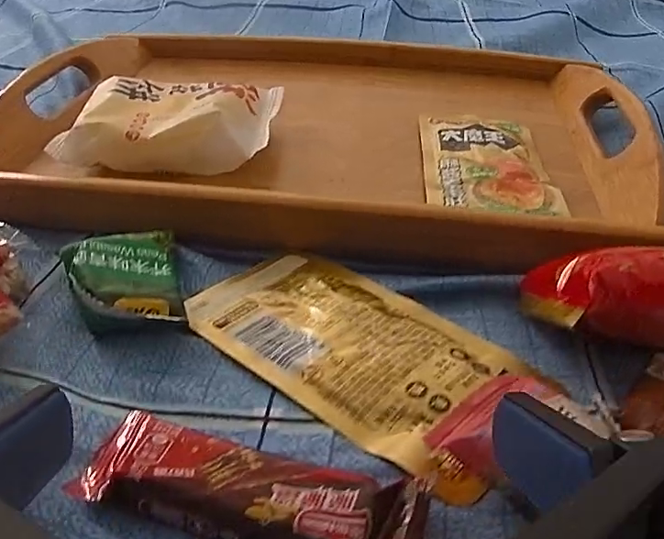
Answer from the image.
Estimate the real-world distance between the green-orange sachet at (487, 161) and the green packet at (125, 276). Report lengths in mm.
roughly 186 mm
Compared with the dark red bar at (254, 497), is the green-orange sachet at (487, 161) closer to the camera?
no
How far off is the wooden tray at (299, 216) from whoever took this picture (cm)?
roughly 27.3 cm
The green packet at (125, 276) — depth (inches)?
roughly 9.5 in
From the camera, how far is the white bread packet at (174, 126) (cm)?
roughly 30.9 cm
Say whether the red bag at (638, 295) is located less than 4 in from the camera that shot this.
no
